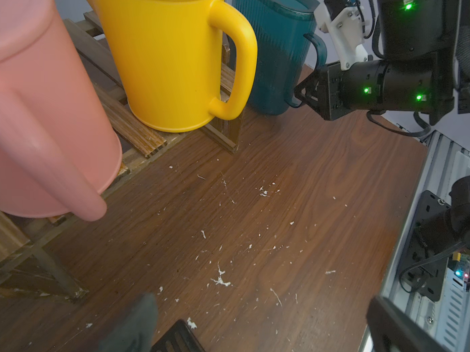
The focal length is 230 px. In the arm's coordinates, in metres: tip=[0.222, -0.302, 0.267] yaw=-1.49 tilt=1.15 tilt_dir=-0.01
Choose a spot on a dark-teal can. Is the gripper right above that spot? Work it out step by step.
Dark-teal can: pixel (272, 43)
Spot straight below the gripper: (222, 340)
Gap right in the picture ~ 0.034 m
Gap up in the picture ~ 0.364 m
Picture right, in the arm's axes = (cos(yaw), sin(yaw)) = (cos(-1.49), sin(-1.49)) = (0.081, -0.997)
Picture up, in the arm's axes = (-sin(yaw), cos(yaw)) = (0.997, 0.081)
Move = gap right * picture right + gap up * picture up = 0.034 * (0.081, -0.997) + 0.364 * (0.997, 0.081) = (0.366, -0.004) m
Target = tip + move = (0.222, -0.302) + (0.366, -0.004) = (0.588, -0.306) m
Distance to move = sqrt(0.366**2 + (-0.004)**2) = 0.366 m
Lined up (within 0.02 m)? 0.366 >= 0.02, so no
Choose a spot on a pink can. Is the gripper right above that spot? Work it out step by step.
Pink can: pixel (6, 109)
Spot straight below the gripper: (222, 340)
Gap right in the picture ~ -0.116 m
Gap up in the picture ~ 0.060 m
Picture right, in the arm's axes = (cos(yaw), sin(yaw)) = (cos(-1.49), sin(-1.49)) = (0.081, -0.997)
Picture up, in the arm's axes = (-sin(yaw), cos(yaw)) = (0.997, 0.081)
Move = gap right * picture right + gap up * picture up = -0.116 * (0.081, -0.997) + 0.060 * (0.997, 0.081) = (0.050, 0.121) m
Target = tip + move = (0.222, -0.302) + (0.050, 0.121) = (0.272, -0.181) m
Distance to move = sqrt(0.050**2 + 0.121**2) = 0.131 m
Lined up (within 0.02 m)? 0.131 >= 0.02, so no
